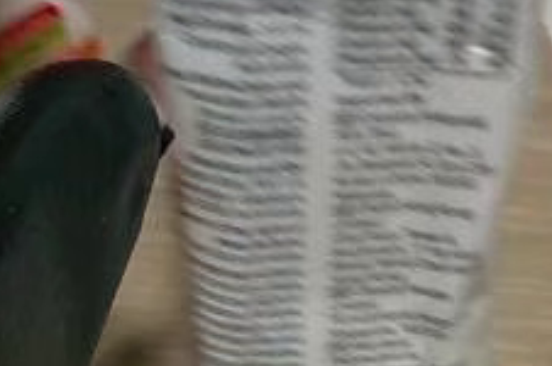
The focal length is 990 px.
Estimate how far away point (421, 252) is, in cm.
12.2
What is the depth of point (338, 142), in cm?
11.6
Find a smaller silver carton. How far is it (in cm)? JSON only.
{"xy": [340, 62], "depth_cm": 11.2}
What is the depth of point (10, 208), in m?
0.07
